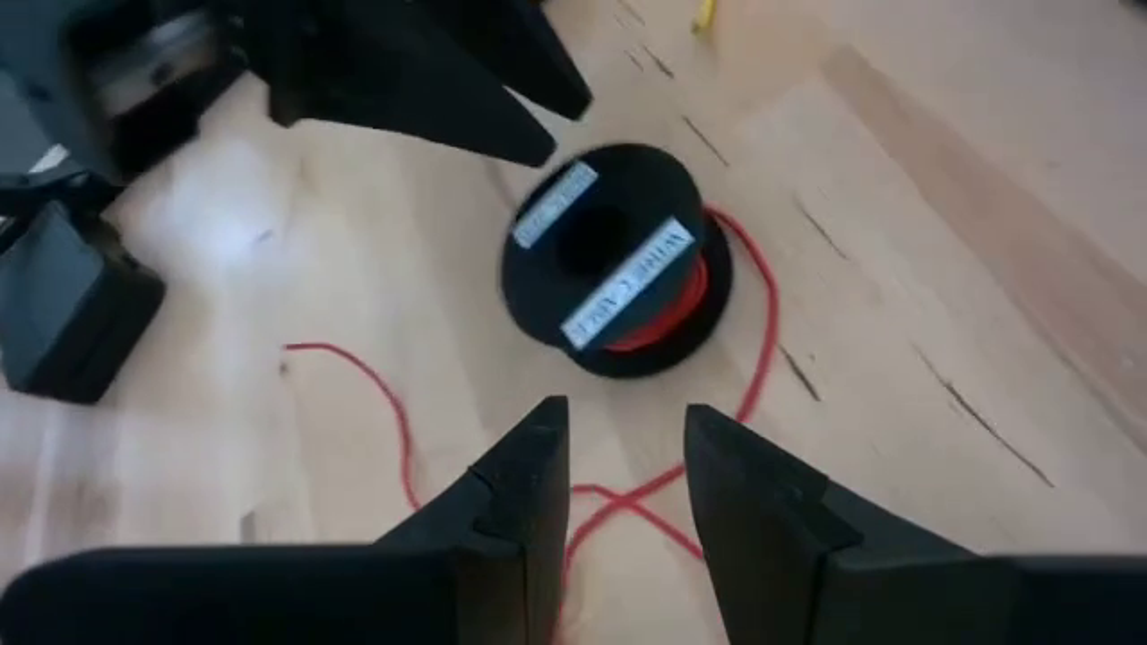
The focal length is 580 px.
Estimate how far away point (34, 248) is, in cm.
39.7
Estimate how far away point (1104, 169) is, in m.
0.146
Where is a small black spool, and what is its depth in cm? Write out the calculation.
Position in the image: (615, 205)
Edge pixels: (556, 170), (671, 366)
Span in pixels = sqrt((671 - 556)^2 + (366 - 170)^2) = 227 px
True span ≈ 7.3 cm
Depth = focal length * true span / span in pixels = 580 * 7.3 / 227 = 18.7 cm
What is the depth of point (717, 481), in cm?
8.7
